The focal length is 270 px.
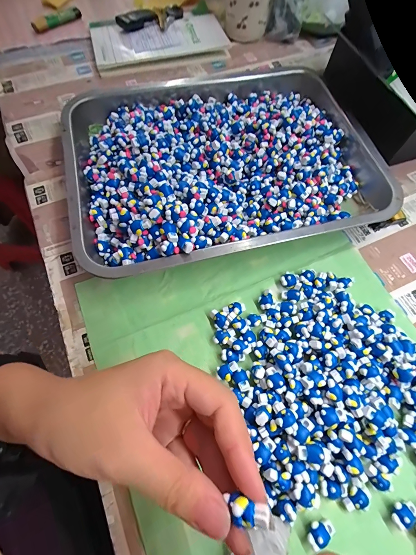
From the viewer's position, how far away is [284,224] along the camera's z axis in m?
0.290

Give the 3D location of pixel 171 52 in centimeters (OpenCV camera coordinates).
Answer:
(-5.3, -32.3, 39.3)

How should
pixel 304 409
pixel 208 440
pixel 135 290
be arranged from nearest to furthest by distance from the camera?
pixel 208 440
pixel 304 409
pixel 135 290

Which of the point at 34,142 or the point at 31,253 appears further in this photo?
the point at 31,253

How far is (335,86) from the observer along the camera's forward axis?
1.266 ft

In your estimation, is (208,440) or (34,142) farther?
(34,142)

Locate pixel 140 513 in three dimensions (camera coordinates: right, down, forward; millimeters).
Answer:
(-52, 182, 212)

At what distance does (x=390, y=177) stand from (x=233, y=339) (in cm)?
25.4

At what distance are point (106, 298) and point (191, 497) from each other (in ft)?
0.650

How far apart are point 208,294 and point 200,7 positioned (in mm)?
497

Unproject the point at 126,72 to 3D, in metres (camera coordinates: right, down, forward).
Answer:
(-0.118, -0.298, 0.397)

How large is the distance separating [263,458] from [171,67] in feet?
1.618

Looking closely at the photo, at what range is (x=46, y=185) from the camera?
33.7 centimetres

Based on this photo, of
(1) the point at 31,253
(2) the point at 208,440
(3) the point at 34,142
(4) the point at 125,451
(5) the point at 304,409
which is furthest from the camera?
(1) the point at 31,253

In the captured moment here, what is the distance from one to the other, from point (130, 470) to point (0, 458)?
0.131m

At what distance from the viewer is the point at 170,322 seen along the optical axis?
0.270 metres

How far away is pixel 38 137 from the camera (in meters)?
0.355

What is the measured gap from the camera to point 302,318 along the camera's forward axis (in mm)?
261

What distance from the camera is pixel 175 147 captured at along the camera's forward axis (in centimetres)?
30.6

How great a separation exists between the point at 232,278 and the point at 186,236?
0.243 ft

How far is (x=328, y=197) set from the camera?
312mm

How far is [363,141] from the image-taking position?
32.7 centimetres
